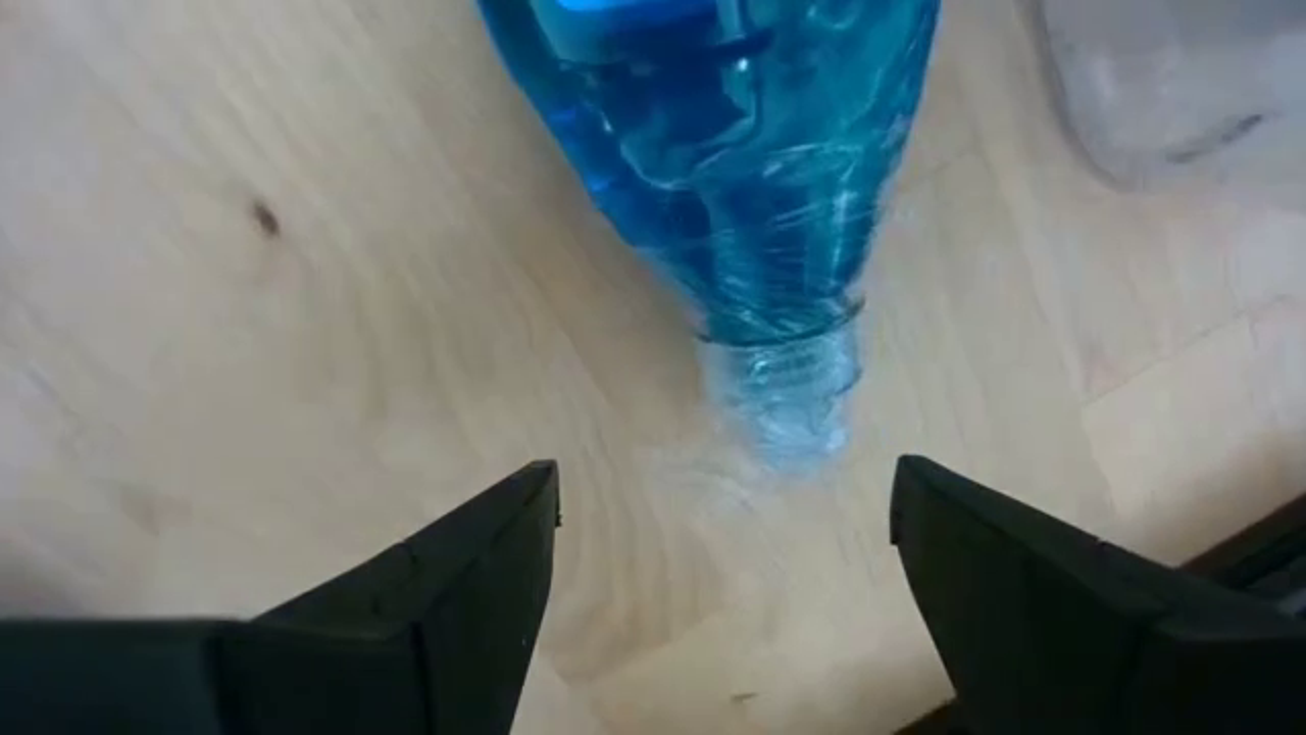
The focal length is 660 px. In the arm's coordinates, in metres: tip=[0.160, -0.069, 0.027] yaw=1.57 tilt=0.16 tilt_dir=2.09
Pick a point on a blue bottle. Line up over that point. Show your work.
Blue bottle: pixel (727, 105)
Where the gripper would land: (681, 409)
Error right in the picture ≈ -0.002 m
Error up in the picture ≈ 0.058 m
Picture right, in the arm's axes = (cos(yaw), sin(yaw)) = (cos(1.57), sin(1.57)) = (0.001, 1.000)
Picture up, in the arm's axes = (-sin(yaw), cos(yaw)) = (-1.000, 0.001)
Move = error right × picture right + error up × picture up = -0.002 × (0.001, 1.000) + 0.058 × (-1.000, 0.001) = (-0.058, -0.002) m
Goal = tip + move = (0.160, -0.069) + (-0.058, -0.002) = (0.102, -0.071) m
Distance to move = √((-0.058)² + (-0.002)²) = 0.058 m
Lined up before the move (within 0.02 m)? 0.058 ≥ 0.02, so no
